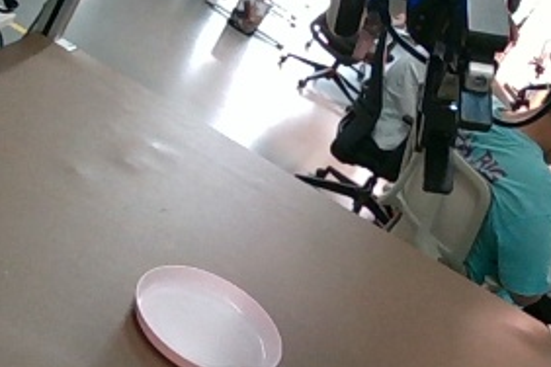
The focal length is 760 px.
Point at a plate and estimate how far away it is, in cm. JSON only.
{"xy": [208, 326], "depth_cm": 88.4}
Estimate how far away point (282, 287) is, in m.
1.080
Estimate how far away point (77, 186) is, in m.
0.987
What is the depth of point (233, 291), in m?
0.959
